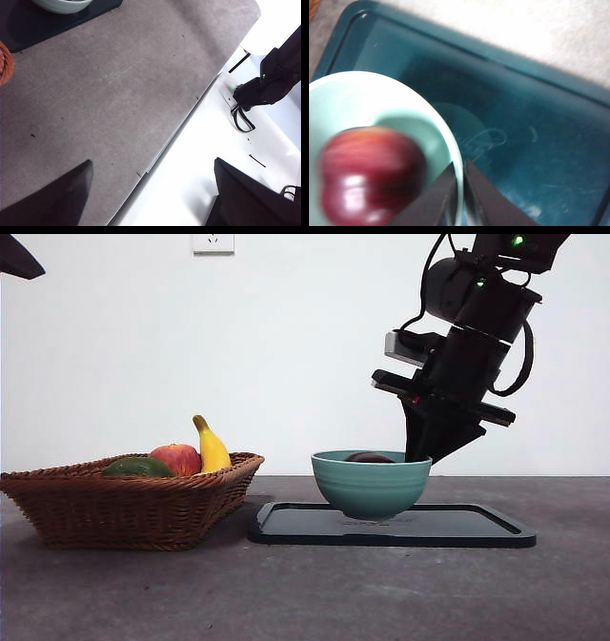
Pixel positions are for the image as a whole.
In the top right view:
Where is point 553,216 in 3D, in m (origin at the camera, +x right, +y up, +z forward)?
(0.065, -0.071, 0.155)

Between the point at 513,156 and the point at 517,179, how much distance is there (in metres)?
0.016

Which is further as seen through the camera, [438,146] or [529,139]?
[529,139]

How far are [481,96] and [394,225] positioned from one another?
0.121 metres

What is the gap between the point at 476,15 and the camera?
183 mm

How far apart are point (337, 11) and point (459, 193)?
0.210m

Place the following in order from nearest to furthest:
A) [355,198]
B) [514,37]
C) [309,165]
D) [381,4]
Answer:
[355,198], [309,165], [514,37], [381,4]

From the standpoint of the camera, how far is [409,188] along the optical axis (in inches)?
4.66

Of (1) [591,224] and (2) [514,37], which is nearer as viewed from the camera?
(1) [591,224]

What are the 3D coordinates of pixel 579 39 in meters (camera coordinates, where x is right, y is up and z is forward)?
(0.088, 0.054, 0.164)

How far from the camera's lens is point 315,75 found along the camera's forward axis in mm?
208

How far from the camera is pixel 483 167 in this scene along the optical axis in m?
0.168

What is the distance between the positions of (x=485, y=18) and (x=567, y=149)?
0.388ft

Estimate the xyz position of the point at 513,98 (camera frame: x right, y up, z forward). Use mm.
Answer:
(41, 11, 168)

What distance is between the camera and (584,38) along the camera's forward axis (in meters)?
0.164

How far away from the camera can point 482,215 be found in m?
0.073

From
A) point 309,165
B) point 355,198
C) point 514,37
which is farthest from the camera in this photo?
point 514,37

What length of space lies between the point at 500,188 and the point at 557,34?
12.1cm

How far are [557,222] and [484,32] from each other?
150 millimetres

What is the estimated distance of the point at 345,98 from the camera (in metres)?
0.133

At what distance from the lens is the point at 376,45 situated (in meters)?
0.198

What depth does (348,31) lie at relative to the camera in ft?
0.673

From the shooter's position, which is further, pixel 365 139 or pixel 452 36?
pixel 452 36
